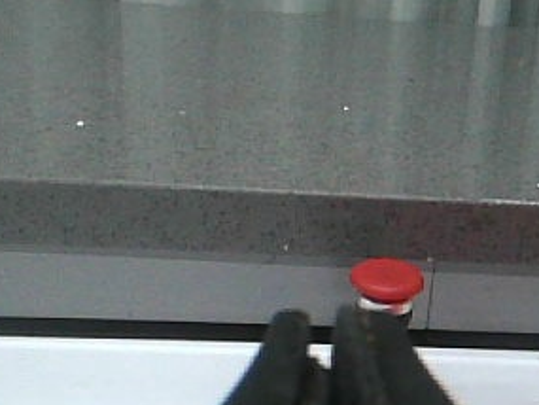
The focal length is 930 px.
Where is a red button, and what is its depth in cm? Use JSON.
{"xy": [381, 279], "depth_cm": 47.1}
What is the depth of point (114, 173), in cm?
53.2
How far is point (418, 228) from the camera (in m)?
0.536
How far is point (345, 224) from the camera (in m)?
0.533
